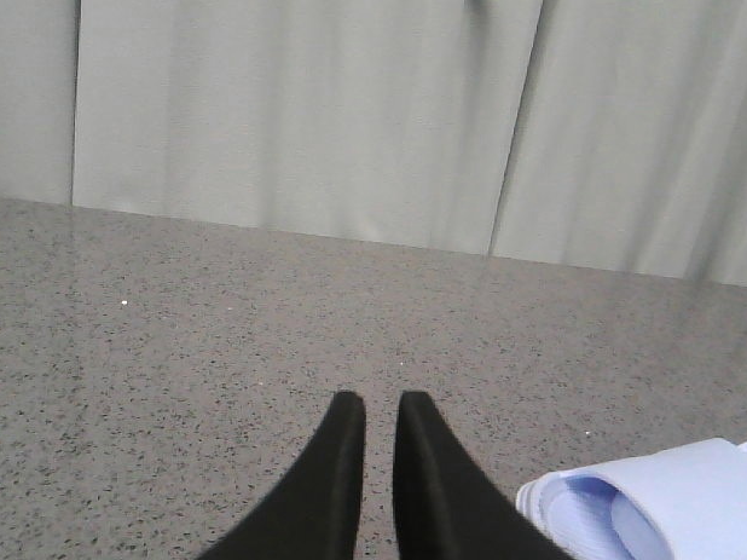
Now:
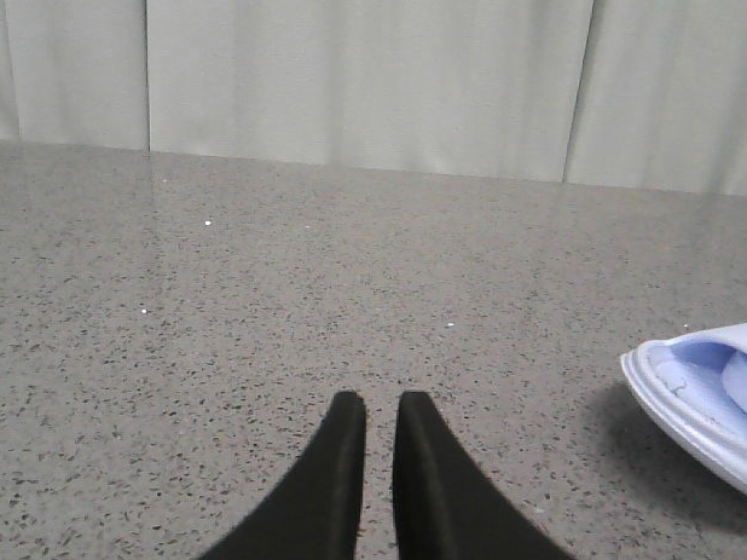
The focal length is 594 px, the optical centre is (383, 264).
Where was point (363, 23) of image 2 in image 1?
[301, 93]
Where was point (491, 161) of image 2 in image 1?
[421, 231]
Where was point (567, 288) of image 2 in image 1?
[480, 387]
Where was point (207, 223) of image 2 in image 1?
[123, 303]
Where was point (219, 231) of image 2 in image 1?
[135, 314]
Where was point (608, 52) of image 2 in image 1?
[535, 138]
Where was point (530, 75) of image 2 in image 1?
[461, 153]
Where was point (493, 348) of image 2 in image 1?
hidden
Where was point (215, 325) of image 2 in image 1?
[118, 439]
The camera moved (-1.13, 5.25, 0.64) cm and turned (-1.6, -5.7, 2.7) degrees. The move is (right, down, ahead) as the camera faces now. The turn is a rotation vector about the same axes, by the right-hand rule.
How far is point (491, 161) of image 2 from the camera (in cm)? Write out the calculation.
Same point in image 1: (421, 231)
Lens distortion: small
Without the rotation = (421, 231) rotated by (1.6, 5.7, -2.7) degrees = (479, 211)
Parallax in y = 211 - 161 = 50 px
Pixels from centre = 211 - 264 = -53 px
Depth = (focal length × move down - pixels from centre × move ahead) / parallax = (594 × 5.25 - (-53) × 0.64) / 50 = (3118.5 - (-33.92)) / 50 = 3152.42 / 50 = 63.0 cm
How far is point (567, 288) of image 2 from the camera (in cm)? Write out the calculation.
Same point in image 1: (480, 387)
Lens distortion: small
Without the rotation = (480, 387) rotated by (1.6, 5.7, -2.7) degrees = (547, 366)
Parallax in y = 366 - 288 = 78 px
Pixels from centre = 366 - 264 = 102 px
Depth = (focal length × move down - pixels from centre × move ahead) / parallax = (594 × 5.25 - 102 × 0.64) / 78 = (3118.5 - 65.28) / 78 = 3053.22 / 78 = 39.1 cm
